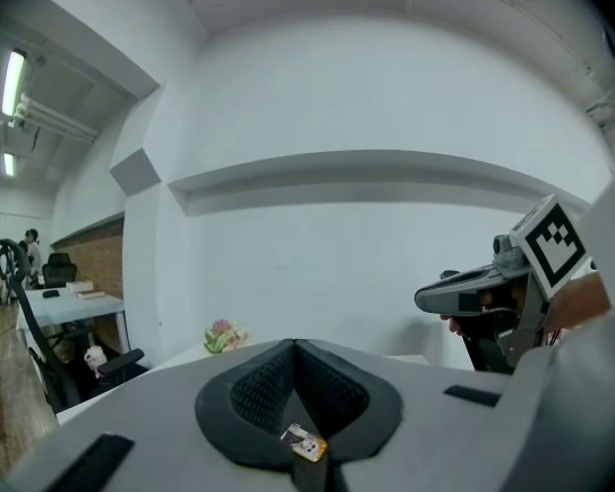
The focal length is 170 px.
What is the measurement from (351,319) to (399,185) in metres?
0.62

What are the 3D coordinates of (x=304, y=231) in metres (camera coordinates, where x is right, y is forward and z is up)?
(-0.014, 0.742, 0.062)

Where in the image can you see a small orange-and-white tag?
[304,446]

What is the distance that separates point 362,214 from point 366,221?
3.2 cm

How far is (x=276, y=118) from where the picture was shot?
0.63 metres

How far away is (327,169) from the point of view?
0.72 m

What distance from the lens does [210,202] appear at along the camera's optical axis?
823mm

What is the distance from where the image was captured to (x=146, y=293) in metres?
0.63

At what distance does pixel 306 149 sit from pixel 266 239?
41.7cm

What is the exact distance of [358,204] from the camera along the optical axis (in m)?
0.72

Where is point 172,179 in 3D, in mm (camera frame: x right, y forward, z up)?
(-670, 688, 347)

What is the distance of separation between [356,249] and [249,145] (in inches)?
24.51

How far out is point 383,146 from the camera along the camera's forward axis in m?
0.56

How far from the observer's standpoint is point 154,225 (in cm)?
65.2

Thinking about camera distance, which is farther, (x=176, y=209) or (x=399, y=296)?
(x=176, y=209)

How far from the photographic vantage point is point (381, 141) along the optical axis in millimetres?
564

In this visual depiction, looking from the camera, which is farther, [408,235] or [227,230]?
[227,230]
